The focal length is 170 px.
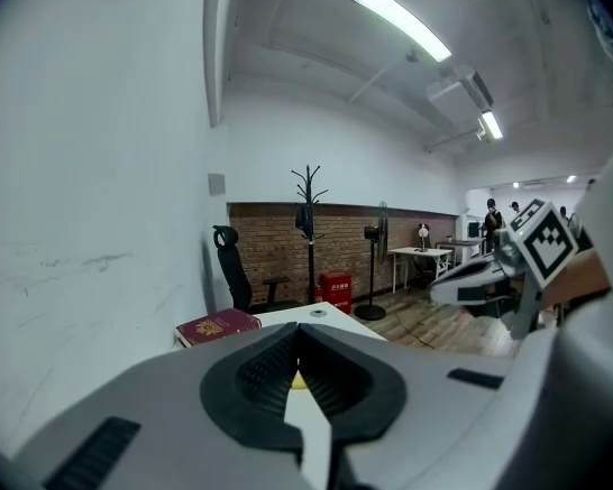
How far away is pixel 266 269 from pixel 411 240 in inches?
111.12

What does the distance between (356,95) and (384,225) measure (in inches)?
81.11

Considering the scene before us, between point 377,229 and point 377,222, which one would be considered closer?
point 377,229

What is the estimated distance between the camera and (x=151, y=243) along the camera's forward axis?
35.6 centimetres

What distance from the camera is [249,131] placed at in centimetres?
166.6

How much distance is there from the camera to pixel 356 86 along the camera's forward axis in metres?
1.951

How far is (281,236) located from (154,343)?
5.929 feet

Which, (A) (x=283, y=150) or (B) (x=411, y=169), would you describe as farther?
(B) (x=411, y=169)

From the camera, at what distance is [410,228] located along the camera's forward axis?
3072mm

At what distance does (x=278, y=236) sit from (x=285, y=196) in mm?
485

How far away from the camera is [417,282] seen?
3119 mm

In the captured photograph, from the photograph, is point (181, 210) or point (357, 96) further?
point (357, 96)

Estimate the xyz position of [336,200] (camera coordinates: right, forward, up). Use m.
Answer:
(0.397, 2.188, 0.595)

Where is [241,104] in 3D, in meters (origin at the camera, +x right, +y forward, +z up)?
(-0.758, 1.590, 1.690)

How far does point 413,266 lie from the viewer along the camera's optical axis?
309.5 centimetres

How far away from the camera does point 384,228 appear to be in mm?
2060

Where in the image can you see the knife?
(298,380)

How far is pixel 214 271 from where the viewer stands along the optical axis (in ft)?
5.103
